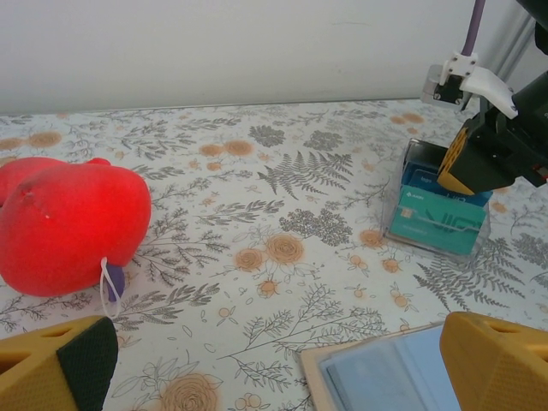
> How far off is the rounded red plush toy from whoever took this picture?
Approximately 9.6 in.
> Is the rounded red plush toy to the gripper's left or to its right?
Left, judging by the image.
